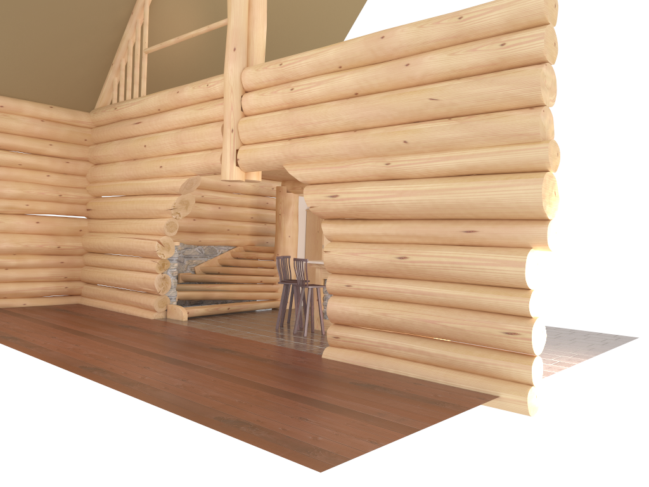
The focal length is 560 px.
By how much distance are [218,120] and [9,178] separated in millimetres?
5088

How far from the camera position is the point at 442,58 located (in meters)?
6.88

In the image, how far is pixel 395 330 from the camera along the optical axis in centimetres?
724

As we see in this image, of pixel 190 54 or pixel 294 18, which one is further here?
pixel 294 18

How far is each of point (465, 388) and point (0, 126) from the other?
34.5 feet

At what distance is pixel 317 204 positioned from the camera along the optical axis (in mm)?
8042

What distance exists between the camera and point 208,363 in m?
7.23

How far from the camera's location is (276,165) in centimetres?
884

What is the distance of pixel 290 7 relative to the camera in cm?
1411

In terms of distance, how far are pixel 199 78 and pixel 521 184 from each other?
1014 cm

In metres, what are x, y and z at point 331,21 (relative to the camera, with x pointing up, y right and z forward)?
(5.98, 0.18, 15.14)

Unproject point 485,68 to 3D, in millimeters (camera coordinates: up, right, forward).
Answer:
(2048, 1891, 6591)

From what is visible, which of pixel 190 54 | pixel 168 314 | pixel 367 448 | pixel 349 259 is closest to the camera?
pixel 367 448

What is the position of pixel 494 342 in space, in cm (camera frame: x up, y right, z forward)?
(-111, 190, 629)

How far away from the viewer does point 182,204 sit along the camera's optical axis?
428 inches

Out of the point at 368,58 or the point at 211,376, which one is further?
the point at 368,58

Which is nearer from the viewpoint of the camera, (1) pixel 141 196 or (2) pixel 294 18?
(1) pixel 141 196

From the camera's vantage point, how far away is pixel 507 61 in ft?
20.9

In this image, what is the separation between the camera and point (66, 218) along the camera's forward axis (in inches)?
502

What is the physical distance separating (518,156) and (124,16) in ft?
30.8

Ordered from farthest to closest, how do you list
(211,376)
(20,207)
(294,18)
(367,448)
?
(294,18)
(20,207)
(211,376)
(367,448)

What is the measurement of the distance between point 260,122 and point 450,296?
14.0 feet

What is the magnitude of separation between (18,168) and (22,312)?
10.2ft
